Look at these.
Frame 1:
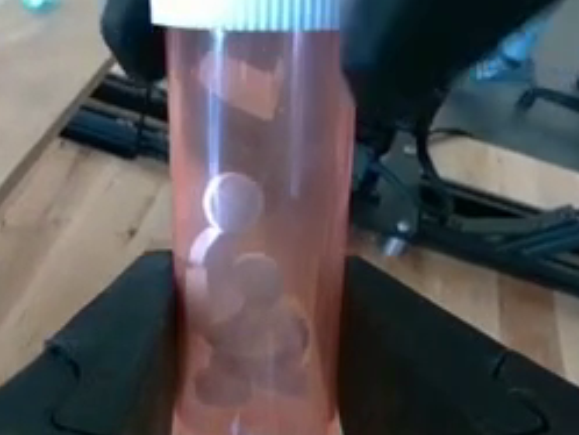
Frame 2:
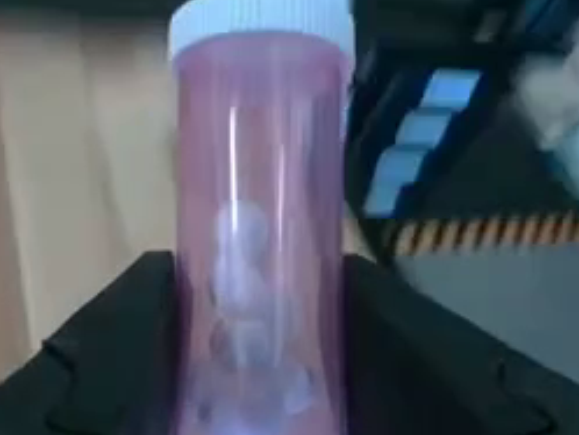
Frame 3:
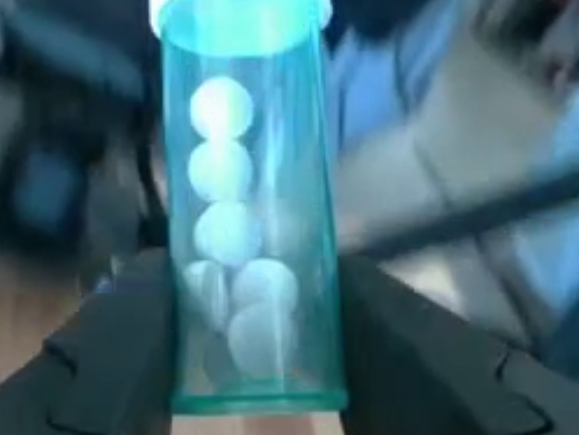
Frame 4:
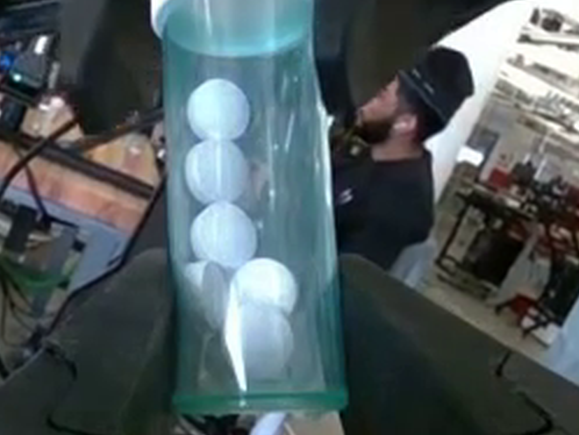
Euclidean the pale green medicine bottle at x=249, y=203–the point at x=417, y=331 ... 1.1 in
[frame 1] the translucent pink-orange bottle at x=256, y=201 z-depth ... 3.5 in
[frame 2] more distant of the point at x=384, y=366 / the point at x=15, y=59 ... the point at x=15, y=59
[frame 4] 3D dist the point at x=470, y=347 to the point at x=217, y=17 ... 2.4 in
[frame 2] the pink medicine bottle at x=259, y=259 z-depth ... 3.8 in
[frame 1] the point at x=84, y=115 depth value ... 23.2 in
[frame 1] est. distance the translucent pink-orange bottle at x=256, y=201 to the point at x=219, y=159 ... 0.3 in
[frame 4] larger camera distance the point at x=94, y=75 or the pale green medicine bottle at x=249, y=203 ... the point at x=94, y=75
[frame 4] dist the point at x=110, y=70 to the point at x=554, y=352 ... 136.1 in
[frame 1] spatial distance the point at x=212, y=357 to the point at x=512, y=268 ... 21.0 in
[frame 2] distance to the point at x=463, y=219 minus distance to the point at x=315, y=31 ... 68.8 in
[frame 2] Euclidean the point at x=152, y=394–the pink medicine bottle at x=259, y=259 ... 1.1 in
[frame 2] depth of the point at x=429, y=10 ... 23.1 in
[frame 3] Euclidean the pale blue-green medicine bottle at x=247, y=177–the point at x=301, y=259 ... 0.5 in
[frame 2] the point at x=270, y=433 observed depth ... 3.6 in
